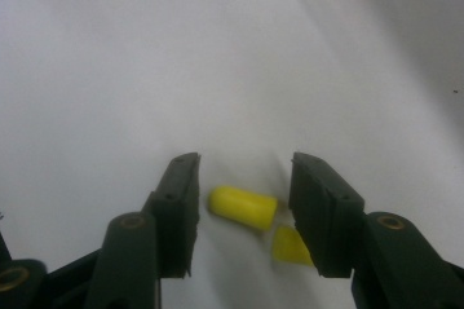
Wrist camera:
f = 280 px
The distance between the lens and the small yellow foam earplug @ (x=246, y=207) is 10.2 centimetres.
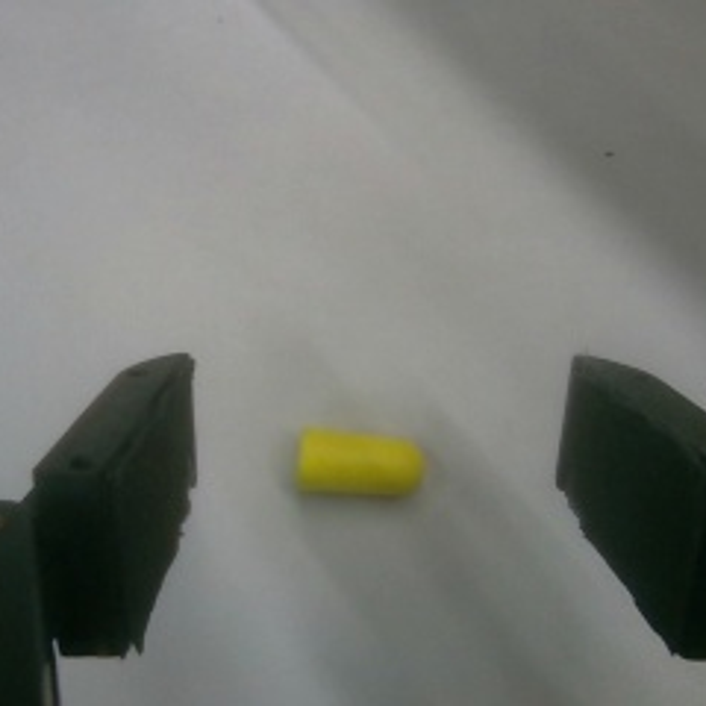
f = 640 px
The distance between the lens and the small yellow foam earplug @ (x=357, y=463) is 12.1 centimetres.
